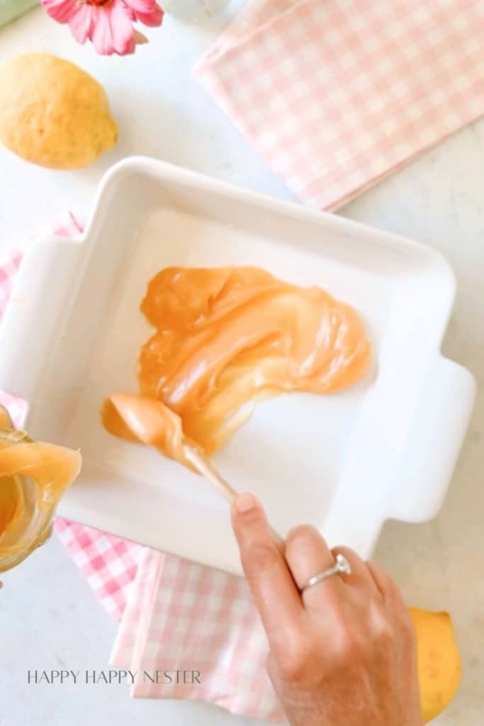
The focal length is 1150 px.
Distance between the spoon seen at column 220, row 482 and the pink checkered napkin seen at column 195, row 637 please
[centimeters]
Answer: 13.7
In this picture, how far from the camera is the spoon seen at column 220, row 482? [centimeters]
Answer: 70.6
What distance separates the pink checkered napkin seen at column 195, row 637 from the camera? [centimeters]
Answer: 78.1
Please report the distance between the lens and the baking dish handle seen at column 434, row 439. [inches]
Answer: 28.9
